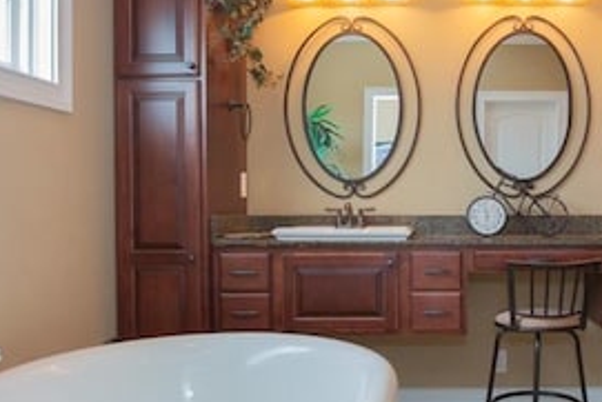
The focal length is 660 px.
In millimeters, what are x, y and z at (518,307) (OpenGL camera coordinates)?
(1073, -524, -3097)

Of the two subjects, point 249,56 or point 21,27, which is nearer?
point 21,27

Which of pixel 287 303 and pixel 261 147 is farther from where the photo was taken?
pixel 261 147

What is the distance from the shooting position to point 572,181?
3.25m

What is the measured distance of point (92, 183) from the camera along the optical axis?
280cm

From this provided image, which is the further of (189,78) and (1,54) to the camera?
(189,78)

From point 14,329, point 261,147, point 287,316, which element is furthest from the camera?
point 261,147

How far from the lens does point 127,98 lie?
296 cm

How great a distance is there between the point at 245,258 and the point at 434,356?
115 centimetres

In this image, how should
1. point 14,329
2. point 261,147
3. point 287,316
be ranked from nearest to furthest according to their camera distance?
point 14,329 → point 287,316 → point 261,147

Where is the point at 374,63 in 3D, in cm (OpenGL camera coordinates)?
(40, 71, -342)

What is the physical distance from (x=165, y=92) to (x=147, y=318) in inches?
37.6

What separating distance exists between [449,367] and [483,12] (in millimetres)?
1849

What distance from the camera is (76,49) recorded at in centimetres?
271

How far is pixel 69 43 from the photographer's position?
8.67 feet

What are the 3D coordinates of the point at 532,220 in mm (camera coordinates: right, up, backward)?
(1193, -102, -3243)

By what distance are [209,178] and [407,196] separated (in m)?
1.03

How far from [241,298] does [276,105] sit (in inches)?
43.5

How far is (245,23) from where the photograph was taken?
126 inches

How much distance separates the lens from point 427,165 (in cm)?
338

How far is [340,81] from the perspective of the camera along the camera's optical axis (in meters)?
3.45

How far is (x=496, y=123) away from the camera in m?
3.32

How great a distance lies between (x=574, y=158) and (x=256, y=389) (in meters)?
2.06
